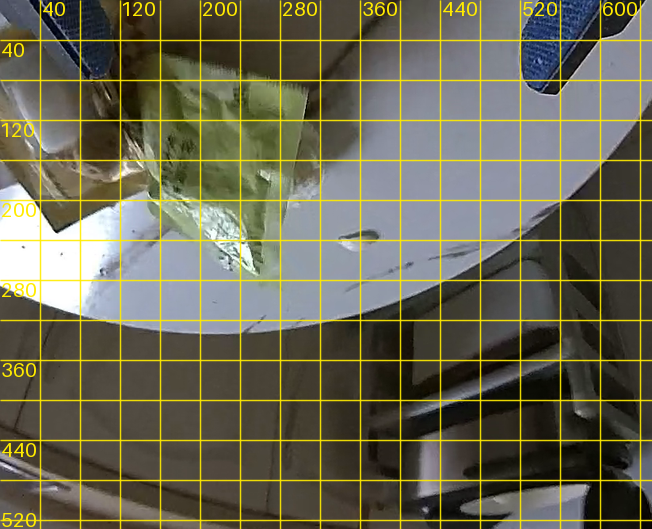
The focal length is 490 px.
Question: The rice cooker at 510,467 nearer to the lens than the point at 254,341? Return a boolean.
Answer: True

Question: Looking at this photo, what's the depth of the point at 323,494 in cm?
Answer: 91.4

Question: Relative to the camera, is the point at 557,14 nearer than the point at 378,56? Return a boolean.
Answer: True

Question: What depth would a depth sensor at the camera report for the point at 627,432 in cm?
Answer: 75.9

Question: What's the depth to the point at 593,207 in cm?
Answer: 112.0

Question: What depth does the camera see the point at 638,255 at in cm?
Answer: 96.8

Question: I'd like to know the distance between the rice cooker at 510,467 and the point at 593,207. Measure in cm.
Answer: 71.5

